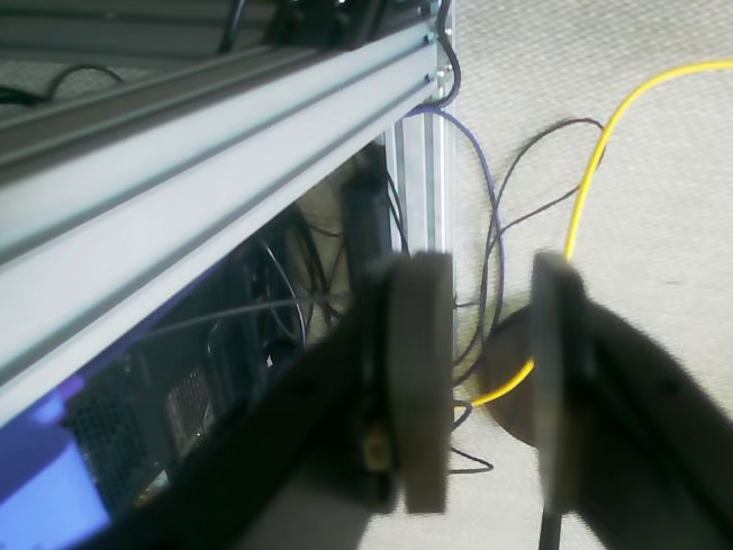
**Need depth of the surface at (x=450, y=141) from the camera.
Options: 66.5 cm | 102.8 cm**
66.5 cm

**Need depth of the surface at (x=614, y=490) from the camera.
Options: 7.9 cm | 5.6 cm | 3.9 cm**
7.9 cm

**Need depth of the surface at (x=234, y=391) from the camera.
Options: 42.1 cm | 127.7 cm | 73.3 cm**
73.3 cm

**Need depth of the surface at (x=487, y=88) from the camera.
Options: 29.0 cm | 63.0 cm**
63.0 cm

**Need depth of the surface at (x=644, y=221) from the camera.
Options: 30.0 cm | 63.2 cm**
63.2 cm

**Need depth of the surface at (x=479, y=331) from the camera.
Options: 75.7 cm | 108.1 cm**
75.7 cm

